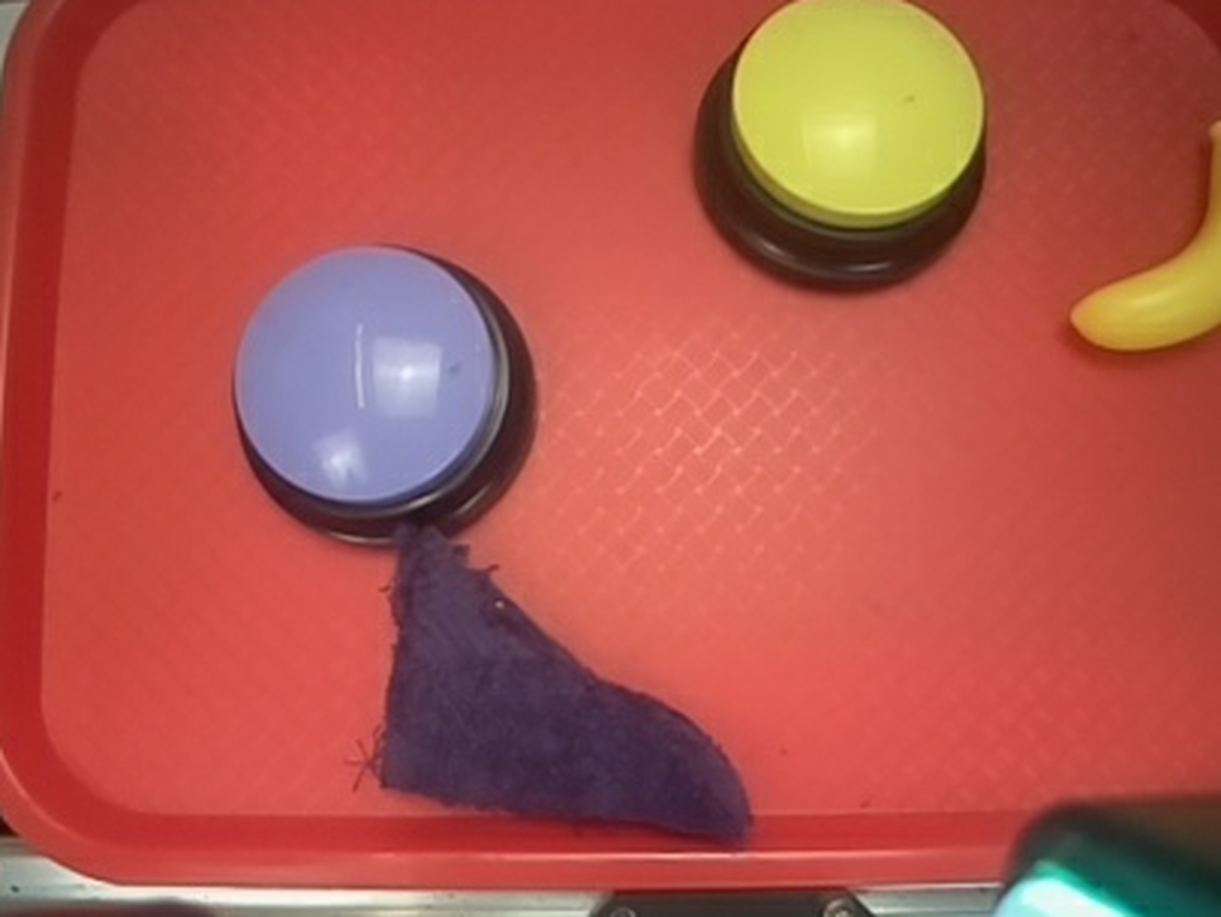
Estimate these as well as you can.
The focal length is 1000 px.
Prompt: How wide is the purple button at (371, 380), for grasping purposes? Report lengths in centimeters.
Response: Looks like 7.3 centimeters.

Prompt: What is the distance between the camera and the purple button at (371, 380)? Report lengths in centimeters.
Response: 25.5 centimeters, roughly.

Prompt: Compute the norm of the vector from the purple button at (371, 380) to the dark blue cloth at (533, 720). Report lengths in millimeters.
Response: Approximately 99 millimeters.

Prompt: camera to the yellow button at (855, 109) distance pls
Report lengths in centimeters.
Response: Approximately 26.3 centimeters.

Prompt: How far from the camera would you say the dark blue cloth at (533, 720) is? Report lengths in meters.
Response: It's roughly 0.268 meters from the lens.

